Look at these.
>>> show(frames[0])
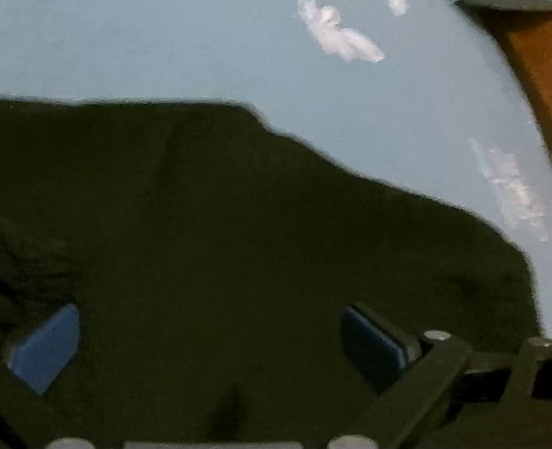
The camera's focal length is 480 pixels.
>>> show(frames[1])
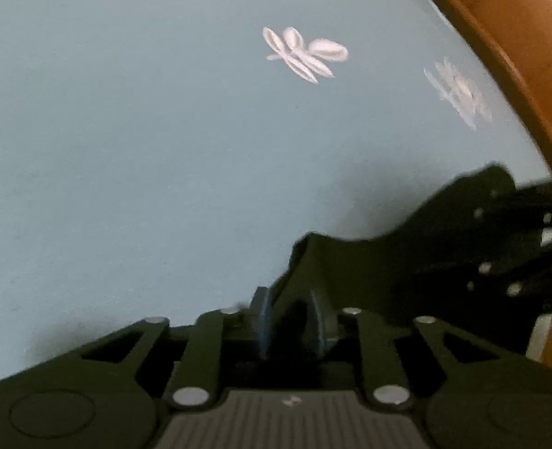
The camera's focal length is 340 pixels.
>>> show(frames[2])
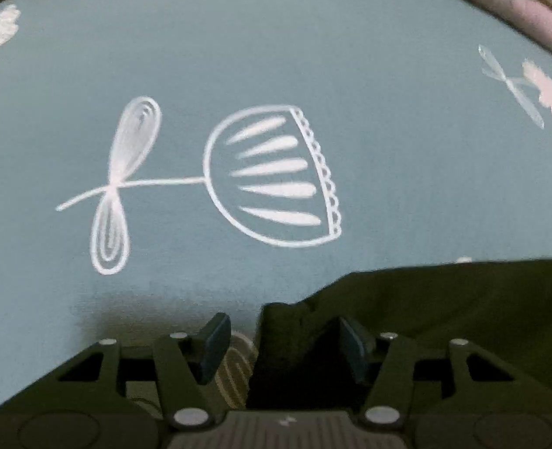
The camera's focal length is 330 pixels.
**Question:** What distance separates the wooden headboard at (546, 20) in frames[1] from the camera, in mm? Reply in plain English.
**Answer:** 553 mm.

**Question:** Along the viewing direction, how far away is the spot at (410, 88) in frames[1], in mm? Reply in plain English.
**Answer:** Maybe 431 mm.

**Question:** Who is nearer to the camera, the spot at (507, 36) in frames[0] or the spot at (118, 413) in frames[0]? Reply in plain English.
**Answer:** I'd say the spot at (118, 413) in frames[0].

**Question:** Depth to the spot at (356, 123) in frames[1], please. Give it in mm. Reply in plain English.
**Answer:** The spot at (356, 123) in frames[1] sits about 336 mm away.

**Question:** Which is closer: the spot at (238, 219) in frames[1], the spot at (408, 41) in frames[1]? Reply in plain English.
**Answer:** The spot at (238, 219) in frames[1] is closer to the camera.

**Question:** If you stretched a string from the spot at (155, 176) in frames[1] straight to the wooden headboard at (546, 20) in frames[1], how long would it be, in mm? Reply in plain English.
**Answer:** Close to 991 mm.

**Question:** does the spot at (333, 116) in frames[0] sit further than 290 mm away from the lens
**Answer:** Yes

